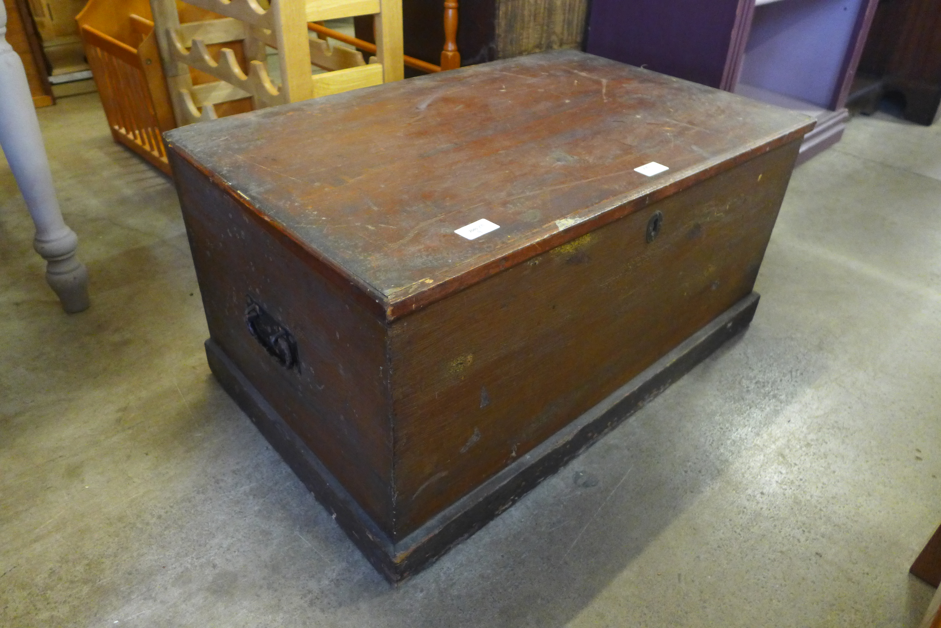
Query: Depth reading at the iron carry handle, in m? Reply in plain English.
Result: Looks like 1.32 m.
